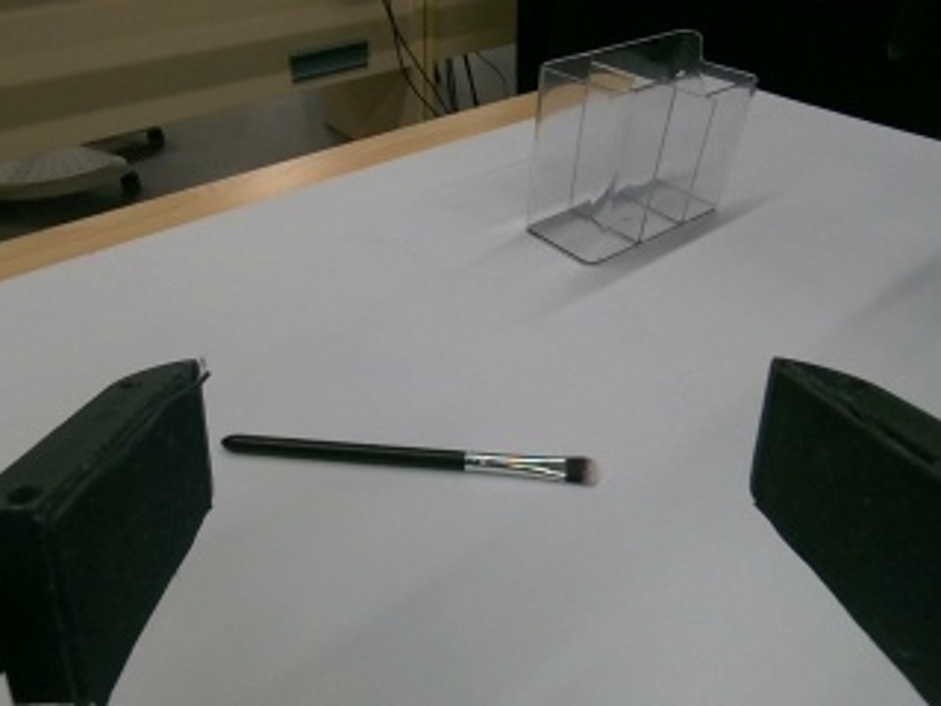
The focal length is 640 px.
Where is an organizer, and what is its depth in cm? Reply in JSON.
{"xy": [642, 110], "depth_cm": 32.3}
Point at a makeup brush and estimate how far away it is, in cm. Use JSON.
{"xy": [563, 469], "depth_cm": 25.6}
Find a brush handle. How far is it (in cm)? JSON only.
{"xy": [286, 448], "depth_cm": 26.8}
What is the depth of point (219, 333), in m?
0.334
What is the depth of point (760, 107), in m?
0.572
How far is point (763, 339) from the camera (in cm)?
31.9
